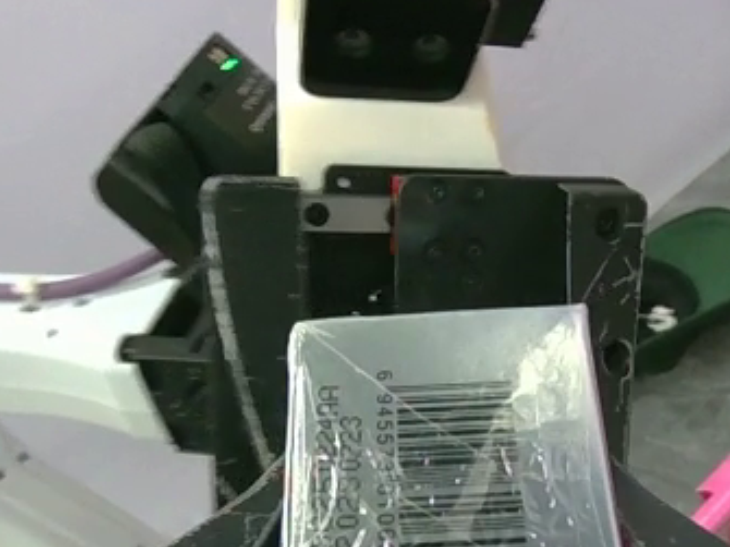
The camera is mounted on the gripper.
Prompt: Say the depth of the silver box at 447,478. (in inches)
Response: Roughly 3.8 in from the viewpoint.

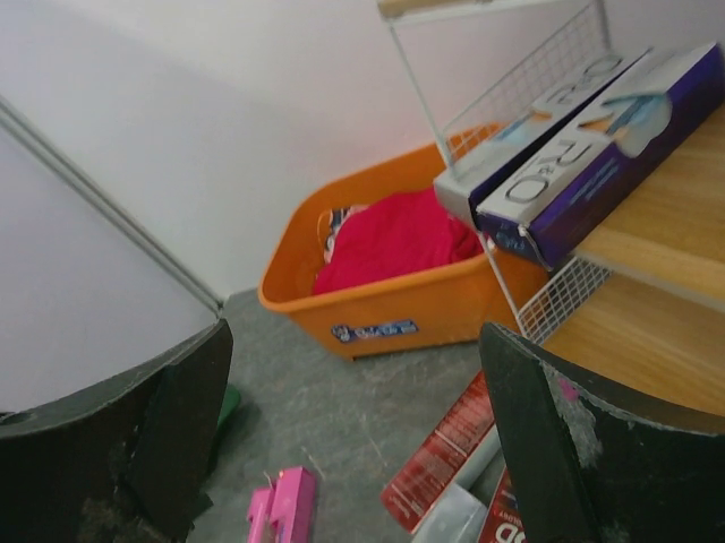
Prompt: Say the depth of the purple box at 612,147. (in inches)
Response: Roughly 10.8 in from the viewpoint.

